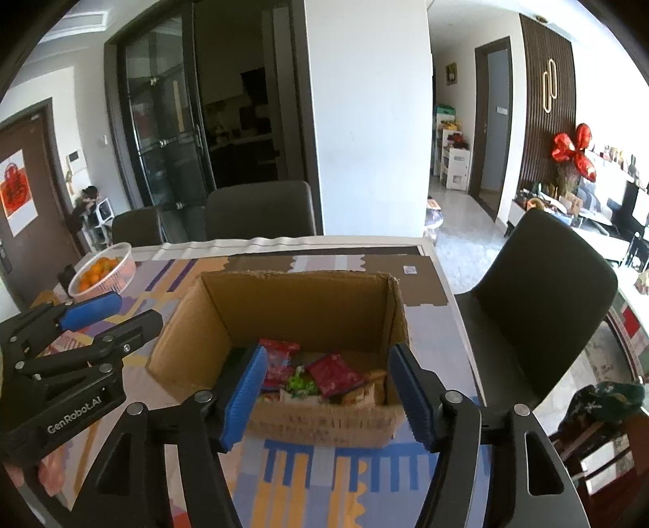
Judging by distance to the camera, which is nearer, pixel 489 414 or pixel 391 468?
pixel 489 414

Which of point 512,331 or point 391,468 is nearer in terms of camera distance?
point 391,468

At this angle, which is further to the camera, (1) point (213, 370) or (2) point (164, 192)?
(2) point (164, 192)

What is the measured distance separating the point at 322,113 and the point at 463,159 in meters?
2.616

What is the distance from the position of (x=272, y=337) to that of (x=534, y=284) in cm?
62.7

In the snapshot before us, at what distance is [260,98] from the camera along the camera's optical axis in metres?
2.741

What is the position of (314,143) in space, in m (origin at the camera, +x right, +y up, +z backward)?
(-0.071, 0.702, -1.153)

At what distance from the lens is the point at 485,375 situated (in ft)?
1.728

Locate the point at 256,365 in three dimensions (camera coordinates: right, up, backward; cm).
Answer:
(-3.1, -3.7, -10.1)

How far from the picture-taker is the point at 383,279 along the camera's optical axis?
25.9 cm

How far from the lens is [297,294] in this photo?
28.4cm

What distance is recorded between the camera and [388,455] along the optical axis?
0.236 metres

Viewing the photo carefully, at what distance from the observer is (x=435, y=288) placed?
0.456 metres

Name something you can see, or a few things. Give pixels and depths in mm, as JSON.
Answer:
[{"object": "green-wrapped sweet", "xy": [302, 384], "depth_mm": 294}, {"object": "open cardboard box", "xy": [300, 305], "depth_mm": 294}]

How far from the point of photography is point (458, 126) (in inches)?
110.18

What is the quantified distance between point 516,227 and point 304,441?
0.720 m

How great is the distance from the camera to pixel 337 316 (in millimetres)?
300

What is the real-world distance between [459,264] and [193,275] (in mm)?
1767
